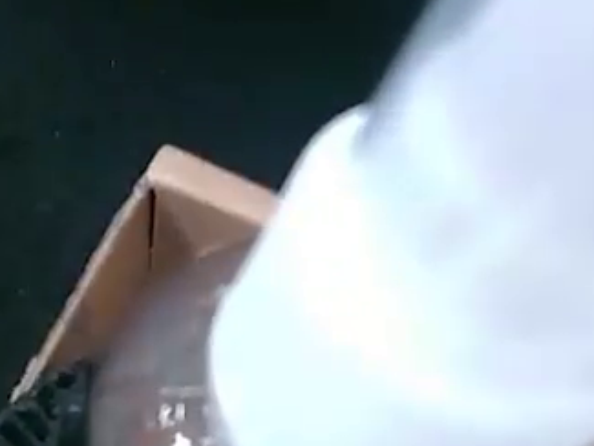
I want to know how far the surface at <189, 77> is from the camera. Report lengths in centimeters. 19 centimeters
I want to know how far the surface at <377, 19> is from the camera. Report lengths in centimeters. 20 centimeters
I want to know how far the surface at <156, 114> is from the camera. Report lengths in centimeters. 19 centimeters
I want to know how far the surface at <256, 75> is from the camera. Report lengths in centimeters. 19 centimeters
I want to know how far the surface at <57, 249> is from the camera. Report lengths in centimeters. 17 centimeters
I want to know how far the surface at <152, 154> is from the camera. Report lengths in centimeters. 18 centimeters
